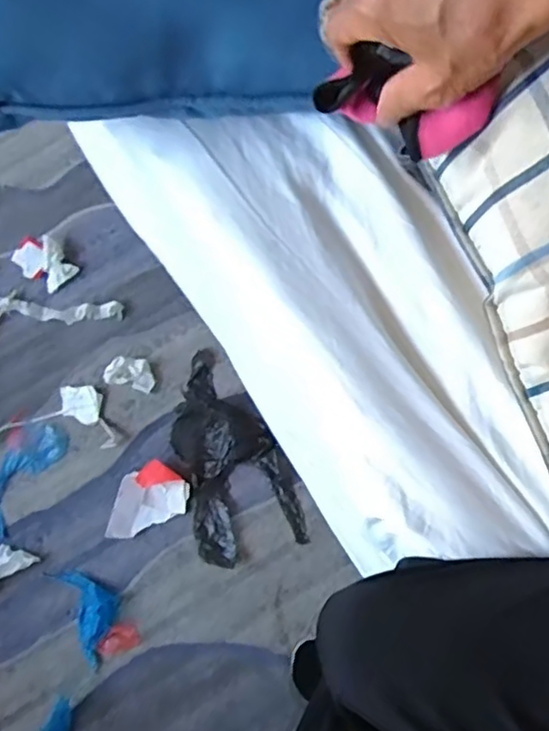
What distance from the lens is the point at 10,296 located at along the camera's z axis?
1.07 m

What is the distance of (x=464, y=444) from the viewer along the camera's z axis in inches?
17.10

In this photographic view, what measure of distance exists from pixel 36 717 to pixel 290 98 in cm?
86.1

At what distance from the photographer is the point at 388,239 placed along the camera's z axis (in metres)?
0.48

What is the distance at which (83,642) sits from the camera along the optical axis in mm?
901

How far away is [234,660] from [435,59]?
0.79m

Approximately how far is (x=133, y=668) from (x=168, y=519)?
0.695 ft

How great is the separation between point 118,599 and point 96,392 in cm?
31.5

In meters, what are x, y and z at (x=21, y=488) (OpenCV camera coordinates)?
(-0.374, 0.187, 0.980)

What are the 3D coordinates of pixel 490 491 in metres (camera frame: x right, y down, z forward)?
(0.152, 0.089, 0.427)

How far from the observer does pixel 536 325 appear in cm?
36.9

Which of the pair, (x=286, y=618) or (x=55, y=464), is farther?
(x=55, y=464)

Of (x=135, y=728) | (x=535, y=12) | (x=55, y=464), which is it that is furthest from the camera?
(x=55, y=464)

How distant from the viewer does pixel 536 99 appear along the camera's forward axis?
0.33m

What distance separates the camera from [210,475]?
0.95m

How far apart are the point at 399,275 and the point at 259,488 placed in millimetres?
541

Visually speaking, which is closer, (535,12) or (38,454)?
(535,12)

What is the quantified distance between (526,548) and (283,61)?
0.38 metres

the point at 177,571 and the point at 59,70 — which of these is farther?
the point at 177,571

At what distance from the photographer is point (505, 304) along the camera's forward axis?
1.282 feet

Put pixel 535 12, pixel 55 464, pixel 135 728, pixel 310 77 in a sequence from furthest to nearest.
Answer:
pixel 55 464 > pixel 135 728 > pixel 310 77 > pixel 535 12

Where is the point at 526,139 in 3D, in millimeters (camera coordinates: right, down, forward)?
(135, -120, 341)

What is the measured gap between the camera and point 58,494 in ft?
3.18
